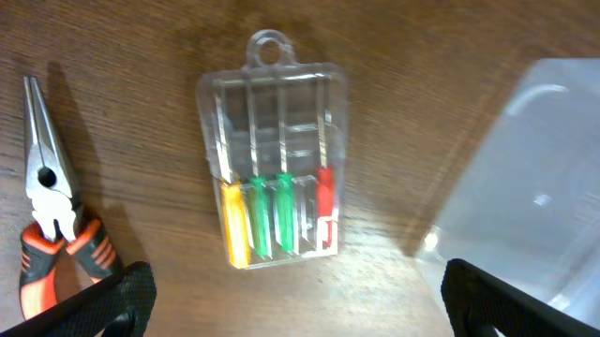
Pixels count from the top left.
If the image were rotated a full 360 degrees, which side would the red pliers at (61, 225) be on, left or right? left
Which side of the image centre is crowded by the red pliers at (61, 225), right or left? left
